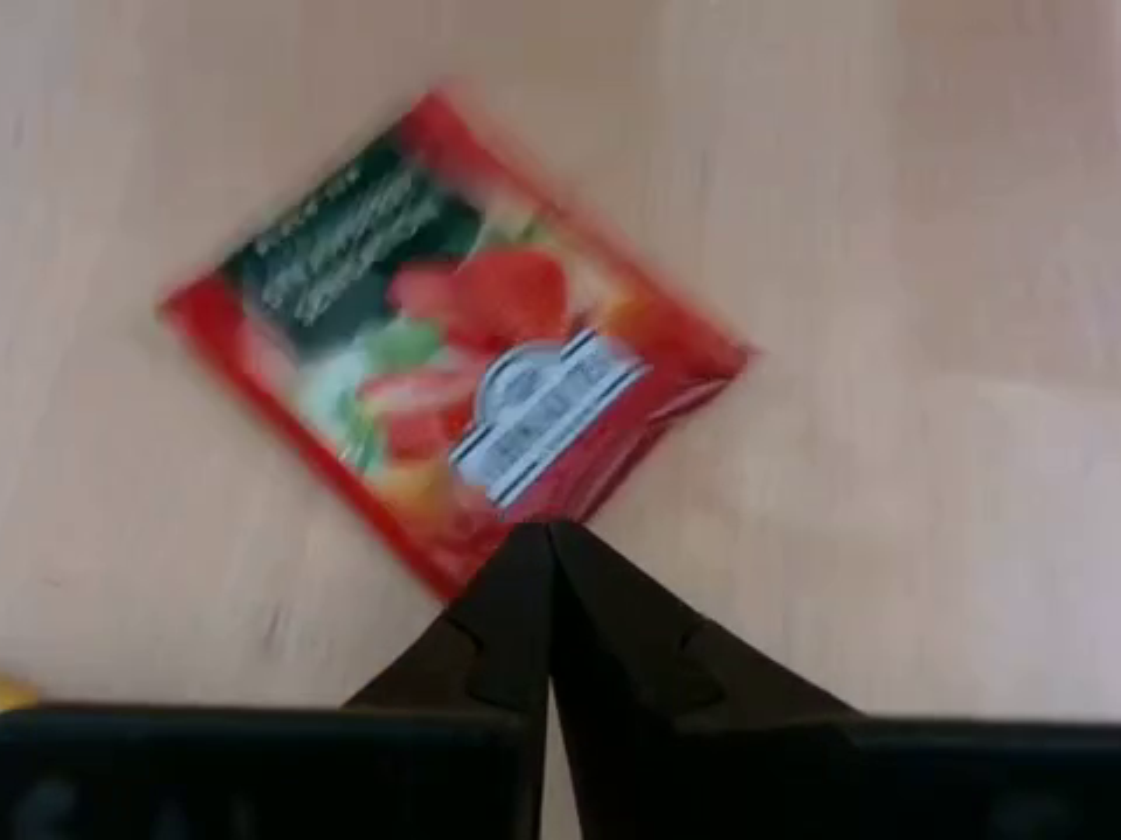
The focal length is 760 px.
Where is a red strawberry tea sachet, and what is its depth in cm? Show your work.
Location: (451, 339)
Edge pixels: (313, 191), (610, 488)
Size in pixels = sqrt((610 - 313)^2 + (488 - 191)^2) = 420 px
True size ≈ 7.5 cm
Distance from the camera = focal length * true size / size in pixels = 760 * 7.5 / 420 = 13.6 cm
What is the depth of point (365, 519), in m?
0.117
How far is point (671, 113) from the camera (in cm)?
14.8
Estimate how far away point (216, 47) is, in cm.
14.9
